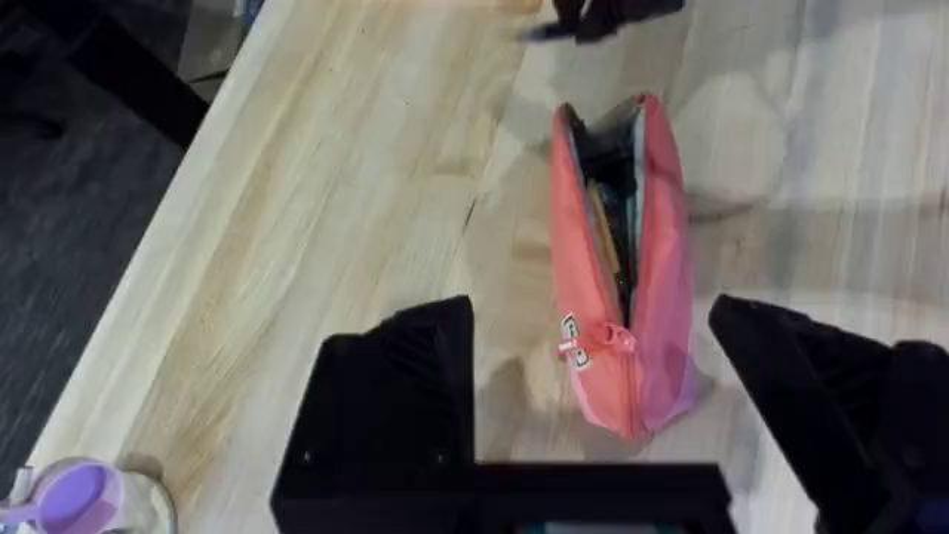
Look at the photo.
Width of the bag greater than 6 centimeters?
Yep
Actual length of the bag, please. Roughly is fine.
24 centimeters
